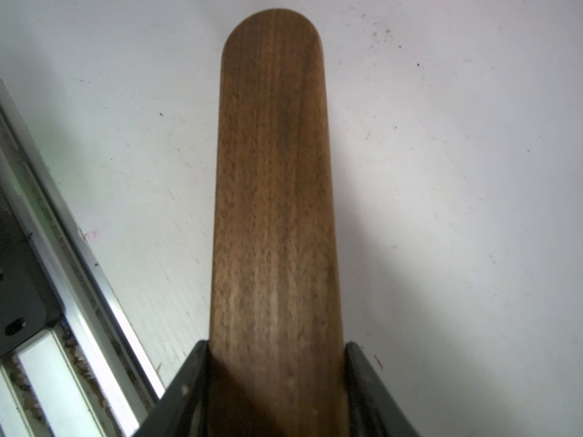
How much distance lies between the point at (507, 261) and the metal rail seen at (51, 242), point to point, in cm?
around 32.6 cm
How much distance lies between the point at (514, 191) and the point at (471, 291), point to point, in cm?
around 9.3 cm
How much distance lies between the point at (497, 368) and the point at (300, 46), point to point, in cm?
around 22.9 cm
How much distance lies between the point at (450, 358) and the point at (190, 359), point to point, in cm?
around 18.1 cm
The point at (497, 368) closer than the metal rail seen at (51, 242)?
no
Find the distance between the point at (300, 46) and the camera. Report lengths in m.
around 0.104 m
